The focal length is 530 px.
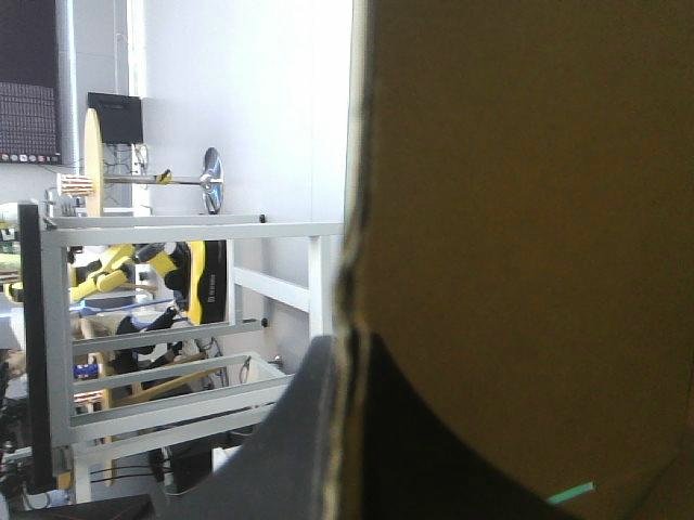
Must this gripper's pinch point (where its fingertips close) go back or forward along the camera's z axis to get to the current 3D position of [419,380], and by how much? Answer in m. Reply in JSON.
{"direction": "forward", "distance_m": 0.035}

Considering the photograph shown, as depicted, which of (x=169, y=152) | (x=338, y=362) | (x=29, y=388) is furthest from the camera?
(x=169, y=152)

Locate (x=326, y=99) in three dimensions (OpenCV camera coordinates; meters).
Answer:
(-0.065, -0.542, 2.163)

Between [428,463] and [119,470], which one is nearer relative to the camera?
[428,463]

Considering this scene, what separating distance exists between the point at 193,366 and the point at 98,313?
802 millimetres

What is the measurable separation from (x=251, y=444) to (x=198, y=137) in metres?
3.715

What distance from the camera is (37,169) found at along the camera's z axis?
458.3 centimetres

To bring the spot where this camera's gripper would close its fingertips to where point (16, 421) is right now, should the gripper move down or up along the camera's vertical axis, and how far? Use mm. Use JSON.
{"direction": "down", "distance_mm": 546}

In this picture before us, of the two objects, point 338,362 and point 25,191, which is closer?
point 338,362

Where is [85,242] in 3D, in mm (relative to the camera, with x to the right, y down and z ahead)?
(-691, 24, 1449)

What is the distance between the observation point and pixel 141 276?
3.632m

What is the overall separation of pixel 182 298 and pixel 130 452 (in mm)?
1628

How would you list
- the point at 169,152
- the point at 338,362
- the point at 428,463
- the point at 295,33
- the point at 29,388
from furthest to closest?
1. the point at 169,152
2. the point at 295,33
3. the point at 29,388
4. the point at 338,362
5. the point at 428,463

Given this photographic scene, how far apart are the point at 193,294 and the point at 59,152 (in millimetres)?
2392

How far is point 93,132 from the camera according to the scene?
9.848 ft

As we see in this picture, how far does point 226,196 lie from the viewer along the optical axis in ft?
10.522

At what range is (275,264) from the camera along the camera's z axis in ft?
8.890

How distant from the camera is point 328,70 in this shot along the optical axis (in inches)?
84.97

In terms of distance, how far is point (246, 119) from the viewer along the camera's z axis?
2.893 meters

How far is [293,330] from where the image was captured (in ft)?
8.617

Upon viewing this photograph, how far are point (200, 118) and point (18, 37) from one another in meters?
2.046

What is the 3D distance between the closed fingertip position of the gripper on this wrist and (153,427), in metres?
1.915

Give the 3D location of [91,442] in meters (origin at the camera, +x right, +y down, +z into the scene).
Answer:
(-0.780, 0.651, 1.682)

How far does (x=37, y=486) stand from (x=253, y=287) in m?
1.488

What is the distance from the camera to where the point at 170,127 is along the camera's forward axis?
4.214m

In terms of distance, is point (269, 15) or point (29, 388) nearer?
point (29, 388)

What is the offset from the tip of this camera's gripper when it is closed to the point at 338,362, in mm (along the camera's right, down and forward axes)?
(-2, -7, -19)
